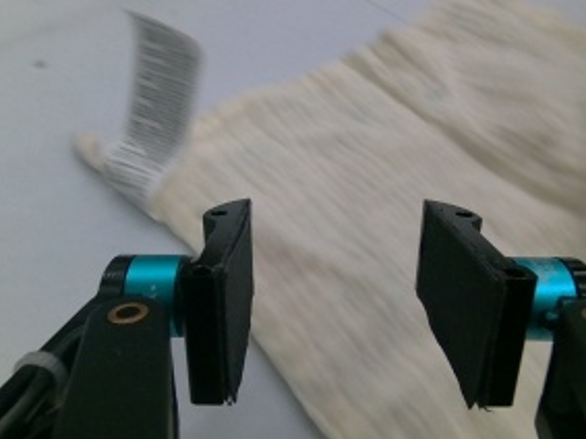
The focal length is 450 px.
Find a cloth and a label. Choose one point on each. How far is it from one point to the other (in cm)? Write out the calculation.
Cloth: pixel (435, 143), depth ≈ 22.2 cm
Label: pixel (154, 100), depth ≈ 18.8 cm
Gap in the image plane ≈ 12.9 cm
Depth gap = 22.2 − 18.8 = 3.4 cm
Straight-line distance = √(gap in the image plane² + depth gap²) = √(12.9² + 3.4²) = 13.3 cm
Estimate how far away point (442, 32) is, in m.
0.283
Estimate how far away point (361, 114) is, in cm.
23.1
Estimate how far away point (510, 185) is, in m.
0.209
